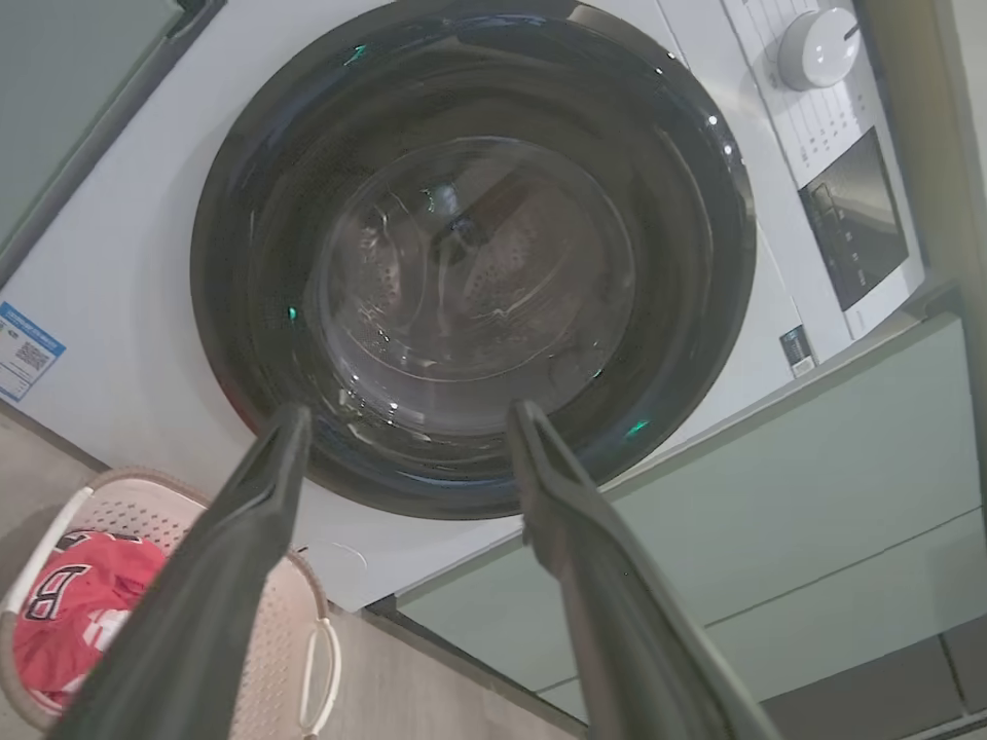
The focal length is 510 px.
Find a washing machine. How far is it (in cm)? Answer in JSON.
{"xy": [439, 209], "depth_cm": 44.7}
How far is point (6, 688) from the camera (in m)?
0.316
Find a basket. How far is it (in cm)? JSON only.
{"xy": [133, 502], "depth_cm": 50.4}
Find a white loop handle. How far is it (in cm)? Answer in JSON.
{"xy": [325, 625], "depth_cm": 54.5}
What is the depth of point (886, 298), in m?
0.533
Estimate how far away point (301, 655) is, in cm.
53.7
